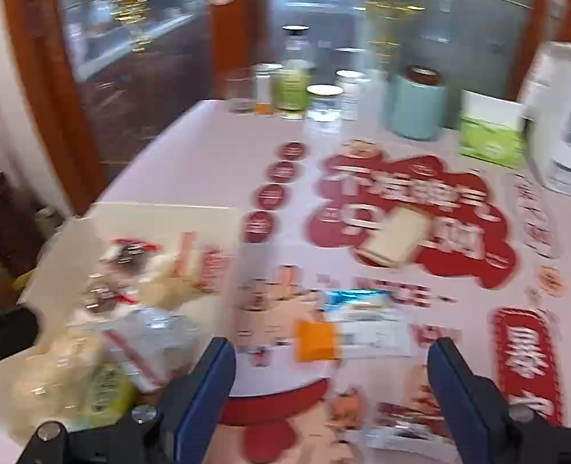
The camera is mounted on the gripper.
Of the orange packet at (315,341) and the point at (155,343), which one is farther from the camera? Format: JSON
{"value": "orange packet at (315,341)"}

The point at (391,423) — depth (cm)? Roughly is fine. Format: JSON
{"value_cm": 29}

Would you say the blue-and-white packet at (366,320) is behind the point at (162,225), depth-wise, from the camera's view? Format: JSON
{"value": false}

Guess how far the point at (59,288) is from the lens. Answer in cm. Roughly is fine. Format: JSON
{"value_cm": 38}

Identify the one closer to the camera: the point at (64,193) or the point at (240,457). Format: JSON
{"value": "point at (240,457)"}

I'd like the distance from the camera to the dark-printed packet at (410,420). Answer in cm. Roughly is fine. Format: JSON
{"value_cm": 29}

